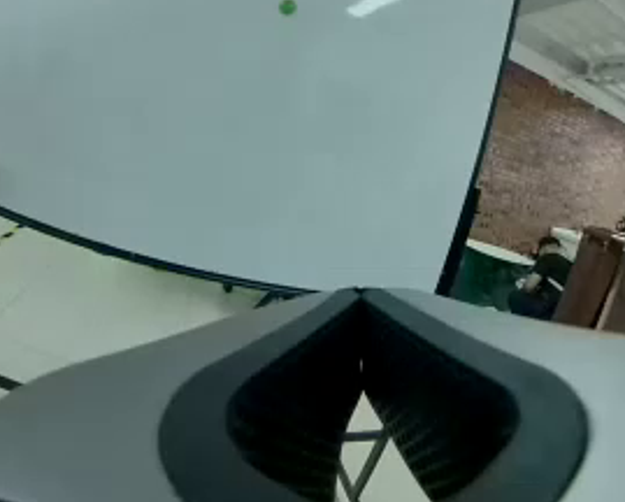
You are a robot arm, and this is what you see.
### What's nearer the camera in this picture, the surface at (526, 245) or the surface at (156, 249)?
the surface at (156, 249)

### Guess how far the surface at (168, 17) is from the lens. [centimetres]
53.7 cm

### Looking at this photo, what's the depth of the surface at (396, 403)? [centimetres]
10.4 cm

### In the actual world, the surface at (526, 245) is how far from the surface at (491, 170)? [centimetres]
114.8 cm

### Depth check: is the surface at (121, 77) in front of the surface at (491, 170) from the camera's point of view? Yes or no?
yes

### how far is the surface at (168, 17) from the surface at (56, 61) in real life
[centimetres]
23.0 cm

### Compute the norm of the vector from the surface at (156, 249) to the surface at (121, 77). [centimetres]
33.8 cm

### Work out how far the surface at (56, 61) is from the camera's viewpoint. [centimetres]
52.9 cm

